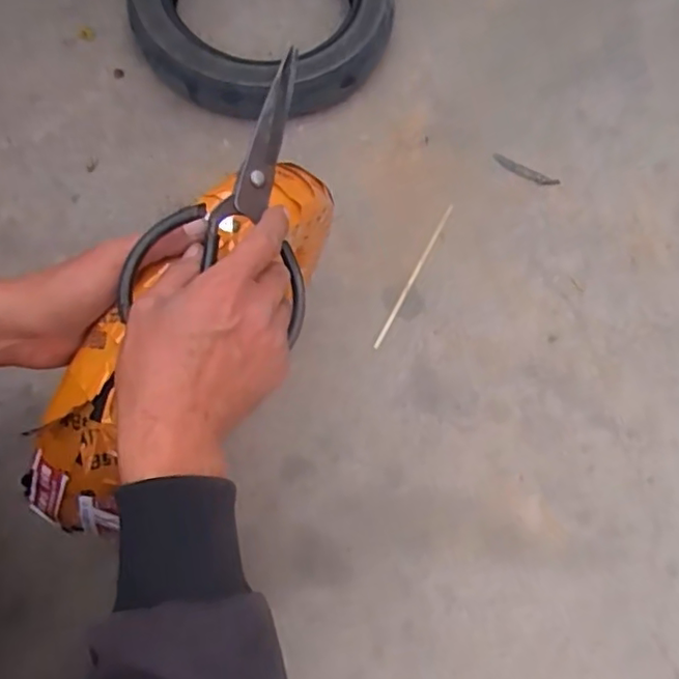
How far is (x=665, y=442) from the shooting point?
744 millimetres

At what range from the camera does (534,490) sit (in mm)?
727

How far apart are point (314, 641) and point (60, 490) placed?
1.202 feet

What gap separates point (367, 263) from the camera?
30.04 inches

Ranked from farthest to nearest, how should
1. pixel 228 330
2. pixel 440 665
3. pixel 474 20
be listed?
pixel 474 20, pixel 440 665, pixel 228 330

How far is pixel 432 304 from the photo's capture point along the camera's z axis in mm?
766

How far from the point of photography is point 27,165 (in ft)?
2.538

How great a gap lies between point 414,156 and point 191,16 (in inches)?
15.48

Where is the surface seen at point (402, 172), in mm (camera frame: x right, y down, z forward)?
(85, -226, 807)

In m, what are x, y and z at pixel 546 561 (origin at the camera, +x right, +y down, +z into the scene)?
(0.233, 0.246, 0.712)

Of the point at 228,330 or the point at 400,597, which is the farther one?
the point at 400,597

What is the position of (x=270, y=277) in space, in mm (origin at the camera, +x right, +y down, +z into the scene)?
(-43, -40, 376)

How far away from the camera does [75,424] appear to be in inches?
15.65

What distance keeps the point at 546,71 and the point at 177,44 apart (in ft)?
1.697

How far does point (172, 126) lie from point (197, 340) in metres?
0.554

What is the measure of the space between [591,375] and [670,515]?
0.179m

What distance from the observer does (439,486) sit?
0.722 metres

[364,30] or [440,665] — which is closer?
[440,665]

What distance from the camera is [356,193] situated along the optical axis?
30.87 inches

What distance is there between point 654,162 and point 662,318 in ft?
0.767

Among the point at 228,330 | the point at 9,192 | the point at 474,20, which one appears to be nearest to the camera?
the point at 228,330

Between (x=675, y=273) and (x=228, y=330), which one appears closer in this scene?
(x=228, y=330)

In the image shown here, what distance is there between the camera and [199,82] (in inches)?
30.03
